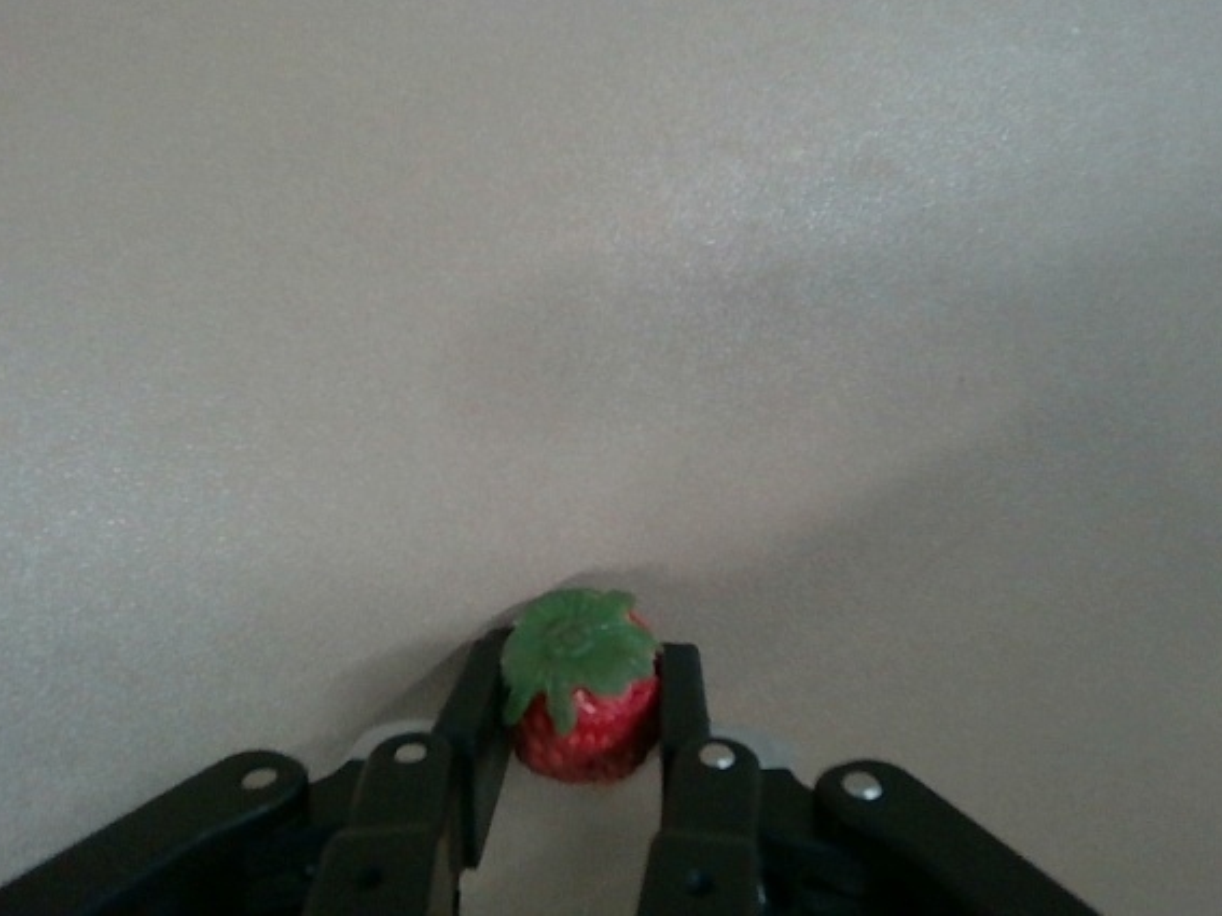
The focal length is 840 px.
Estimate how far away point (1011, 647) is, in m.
0.172
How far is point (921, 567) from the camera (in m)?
0.170
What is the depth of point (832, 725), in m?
0.166
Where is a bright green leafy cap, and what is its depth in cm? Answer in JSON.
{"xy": [574, 636], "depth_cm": 14.2}
